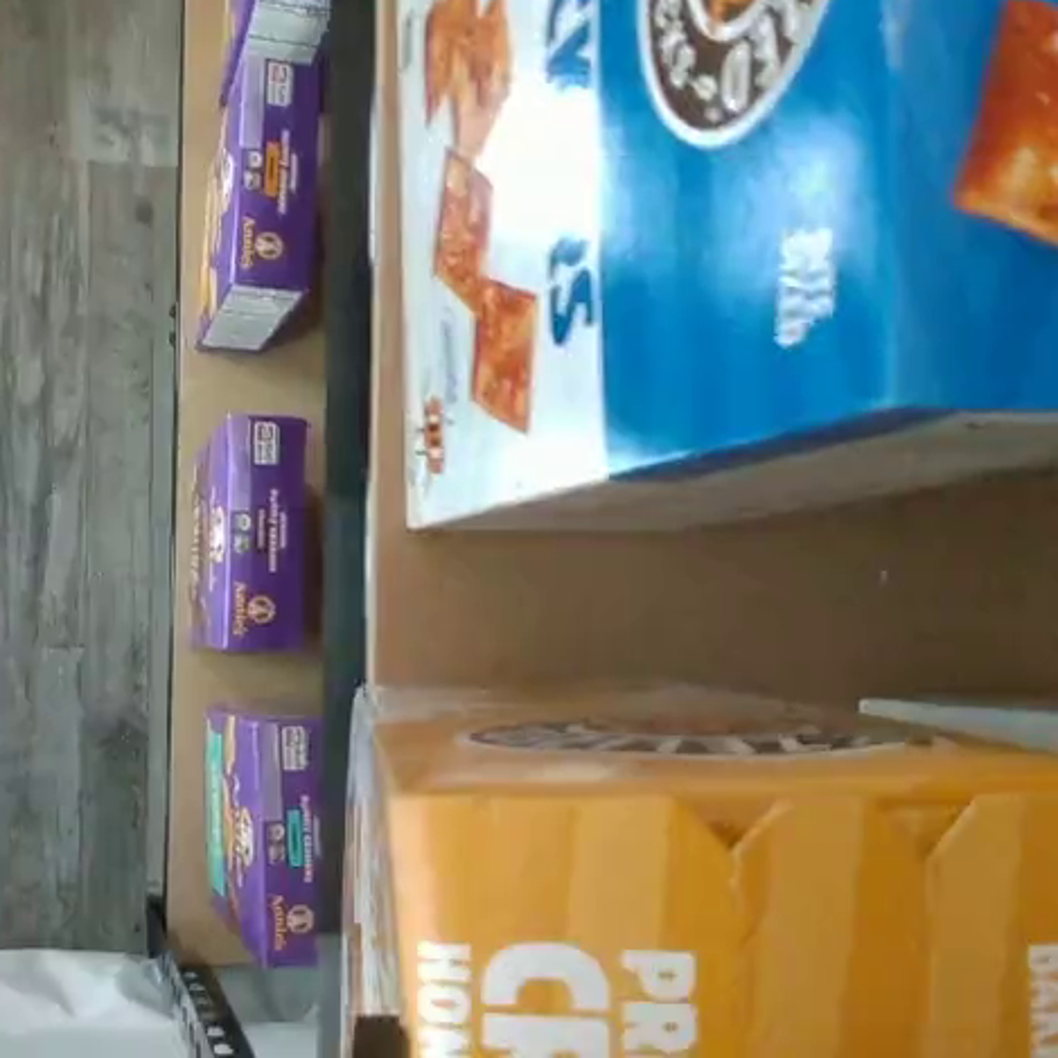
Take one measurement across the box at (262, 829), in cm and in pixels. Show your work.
Real span ≈ 14.1 cm
Edges: (262, 716), (262, 964)
Span in pixels = 964 − 716 = 248 px
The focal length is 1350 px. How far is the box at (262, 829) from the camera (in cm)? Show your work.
Depth = focal length × real span / span in pixels = 1350 × 14.1 / 248 = 76.8 cm
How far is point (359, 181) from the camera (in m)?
0.385
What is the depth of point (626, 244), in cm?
21.3
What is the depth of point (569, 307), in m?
0.235
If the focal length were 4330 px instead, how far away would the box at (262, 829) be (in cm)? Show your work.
Depth = focal length × real span / span in pixels = 4330 × 14.1 / 248 = 246.2 cm
